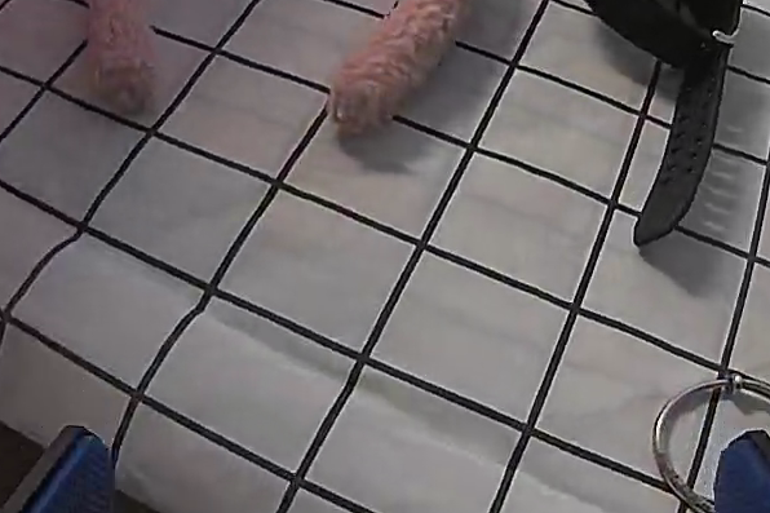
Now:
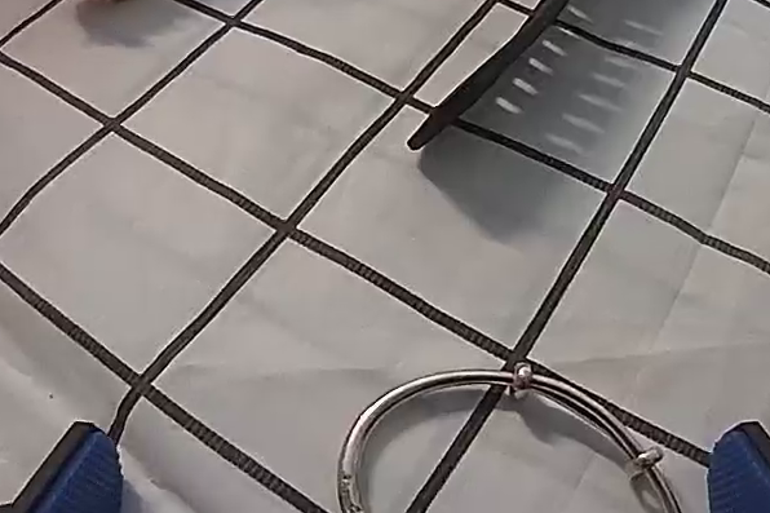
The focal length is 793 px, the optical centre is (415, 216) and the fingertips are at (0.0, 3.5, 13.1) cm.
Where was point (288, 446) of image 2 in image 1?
[624, 446]
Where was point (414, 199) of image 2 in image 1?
[645, 278]
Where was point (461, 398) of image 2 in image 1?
[703, 398]
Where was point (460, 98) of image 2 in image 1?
[664, 209]
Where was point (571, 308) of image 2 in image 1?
[746, 335]
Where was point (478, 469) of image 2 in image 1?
[718, 435]
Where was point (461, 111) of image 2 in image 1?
[676, 222]
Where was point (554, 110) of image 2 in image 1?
[702, 203]
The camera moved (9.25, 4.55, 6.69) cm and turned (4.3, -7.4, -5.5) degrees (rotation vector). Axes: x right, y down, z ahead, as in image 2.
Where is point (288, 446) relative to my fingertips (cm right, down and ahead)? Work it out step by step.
Match in image 1: (624, 446)
Lens distortion: noticeable, but triangulation still works here
Without the rotation = (624, 446) rotated by (-4.3, 7.4, 5.5) degrees = (717, 549)
Parallax in x = 717 − 288 = 429 px
Pixels from centre = 717 − 415 = 302 px
Depth = (focal length × move right − pixels from centre × move ahead) ÷ parallax = (793 × 9.25 − 302 × 6.69) ÷ 429 = (7335.25 − 2020.38) ÷ 429 = 5314.87 ÷ 429 = 12.4 cm
Right of the camera ≈ -2.1 cm
Down from the camera ≈ 3.7 cm
Offset = (right, down, depth) − fingertips = (-2.1, 3.7, 12.4) − (0.0, 3.5, 13.1) = (-2.1, 0.2, -0.7) cm
Between the fingers? maybe
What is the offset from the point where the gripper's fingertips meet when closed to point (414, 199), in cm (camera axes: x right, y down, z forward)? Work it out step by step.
Match in image 1: (645, 278)
Lens distortion: small
Without the rotation = (645, 278) rotated by (-4.3, 7.4, 5.5) degrees = (753, 371)
Parallax in x = 753 − 414 = 339 px
Pixels from centre = 753 − 415 = 338 px
Depth = (focal length × move right − pixels from centre × move ahead) ÷ parallax = (793 × 9.25 − 338 × 6.69) ÷ 339 = (7335.25 − 2261.22) ÷ 339 = 5074.03 ÷ 339 = 15.0 cm
Right of the camera = (x − centre x) × depth ÷ focal length = (414 − 415) × 15.0 ÷ 793 = 0.0 cm
Down from the camera = (y − centre y) × depth ÷ focal length = (199 − 216) × 15.0 ÷ 793 = -0.3 cm
Offset = (right, down, depth) − fingertips = (0.0, -0.3, 15.0) − (0.0, 3.5, 13.1) = (0.0, -3.8, 1.9) cm
Between the fingers? no
